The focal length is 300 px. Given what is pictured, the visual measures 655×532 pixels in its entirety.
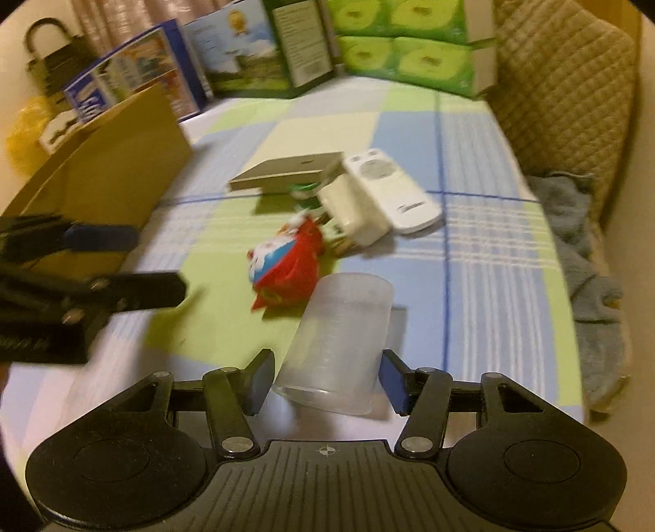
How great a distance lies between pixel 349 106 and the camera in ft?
1.239

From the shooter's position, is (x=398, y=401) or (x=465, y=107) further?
(x=465, y=107)

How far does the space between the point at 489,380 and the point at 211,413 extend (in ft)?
0.261

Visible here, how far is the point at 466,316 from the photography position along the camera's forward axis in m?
0.174

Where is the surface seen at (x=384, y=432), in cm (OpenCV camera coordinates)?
(3.0, 7.9, 14.6)

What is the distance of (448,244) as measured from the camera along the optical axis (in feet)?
0.687

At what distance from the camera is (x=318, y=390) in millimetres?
116

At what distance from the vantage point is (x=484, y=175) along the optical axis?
0.805 ft

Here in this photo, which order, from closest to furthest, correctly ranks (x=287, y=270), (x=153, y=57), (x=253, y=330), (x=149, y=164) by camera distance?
(x=287, y=270)
(x=253, y=330)
(x=149, y=164)
(x=153, y=57)

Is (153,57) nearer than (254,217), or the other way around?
(254,217)

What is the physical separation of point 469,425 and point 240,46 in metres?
0.582

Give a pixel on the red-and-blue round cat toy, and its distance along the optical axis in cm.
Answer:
(287, 262), 17.4 cm

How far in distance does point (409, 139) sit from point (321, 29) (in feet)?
1.023

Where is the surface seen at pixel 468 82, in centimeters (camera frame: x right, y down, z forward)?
(19.3, -27.1, 31.8)

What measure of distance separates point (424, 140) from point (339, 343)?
262 mm

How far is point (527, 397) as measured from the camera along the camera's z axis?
0.069 metres

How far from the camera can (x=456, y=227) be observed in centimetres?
21.6

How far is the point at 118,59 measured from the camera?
36.5cm
